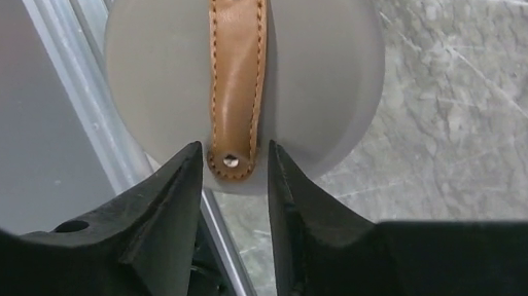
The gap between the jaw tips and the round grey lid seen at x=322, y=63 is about 2 inches.
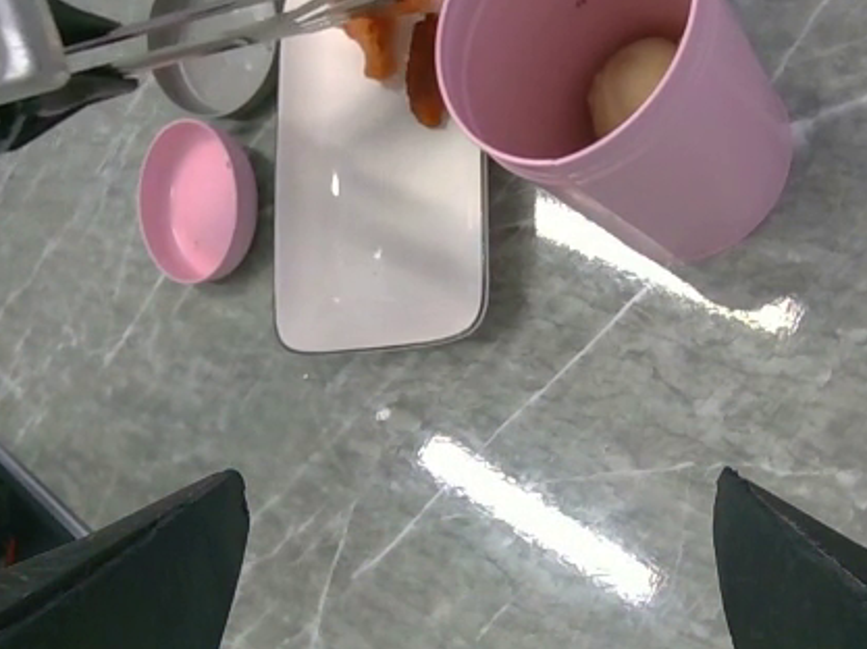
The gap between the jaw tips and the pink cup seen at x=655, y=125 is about 7 inches.
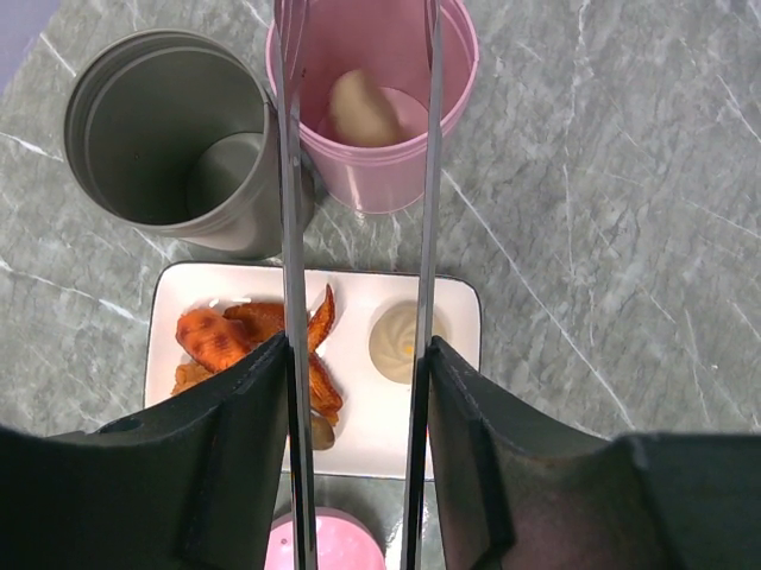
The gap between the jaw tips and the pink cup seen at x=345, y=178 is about 6 inches.
